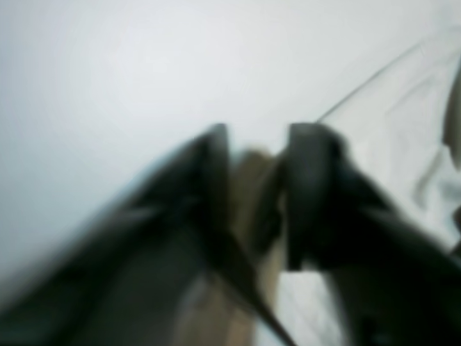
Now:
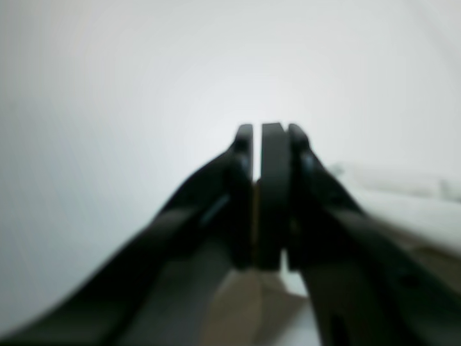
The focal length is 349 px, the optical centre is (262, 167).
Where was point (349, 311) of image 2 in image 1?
on the gripper
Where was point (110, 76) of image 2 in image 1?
out of view
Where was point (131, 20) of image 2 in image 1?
out of view
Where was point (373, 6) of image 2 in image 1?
out of view
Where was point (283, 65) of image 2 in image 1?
out of view
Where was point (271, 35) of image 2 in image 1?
out of view
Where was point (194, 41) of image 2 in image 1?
out of view
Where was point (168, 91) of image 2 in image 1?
out of view
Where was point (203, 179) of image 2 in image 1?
on the gripper
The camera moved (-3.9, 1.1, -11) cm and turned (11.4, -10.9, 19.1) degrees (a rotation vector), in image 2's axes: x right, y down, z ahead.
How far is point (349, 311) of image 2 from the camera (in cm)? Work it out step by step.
Same point in image 1: it moves with the camera, so can't triangulate
Depth by eye ≈ 7.4 cm
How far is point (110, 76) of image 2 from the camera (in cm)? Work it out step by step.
Same point in image 1: out of view, so can't triangulate
Depth by eye ≈ 19.4 cm
